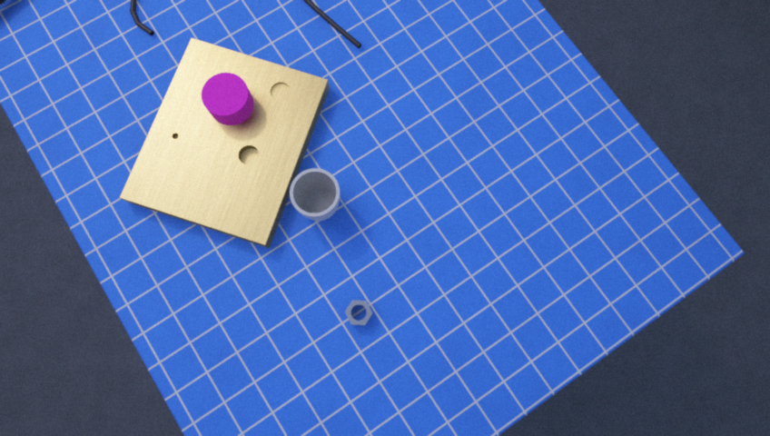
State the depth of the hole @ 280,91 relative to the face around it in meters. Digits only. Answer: 0.003
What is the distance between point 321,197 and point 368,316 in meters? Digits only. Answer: 0.143
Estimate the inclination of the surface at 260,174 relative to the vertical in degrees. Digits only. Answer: 90
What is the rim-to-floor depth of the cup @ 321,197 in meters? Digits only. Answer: 0.046
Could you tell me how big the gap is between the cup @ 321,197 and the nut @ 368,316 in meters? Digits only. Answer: 0.092
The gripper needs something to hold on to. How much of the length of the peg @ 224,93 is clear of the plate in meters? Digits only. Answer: 0.028
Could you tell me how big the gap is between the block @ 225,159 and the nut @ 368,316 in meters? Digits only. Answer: 0.110
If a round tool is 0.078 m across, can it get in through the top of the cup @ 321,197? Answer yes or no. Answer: no
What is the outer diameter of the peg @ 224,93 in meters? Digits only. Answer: 0.051
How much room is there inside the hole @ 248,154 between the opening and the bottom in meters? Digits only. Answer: 0.010
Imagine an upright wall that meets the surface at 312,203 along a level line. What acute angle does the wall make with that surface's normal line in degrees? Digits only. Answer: 0
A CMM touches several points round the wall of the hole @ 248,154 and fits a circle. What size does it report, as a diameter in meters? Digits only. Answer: 0.023
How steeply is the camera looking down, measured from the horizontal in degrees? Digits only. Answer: 78
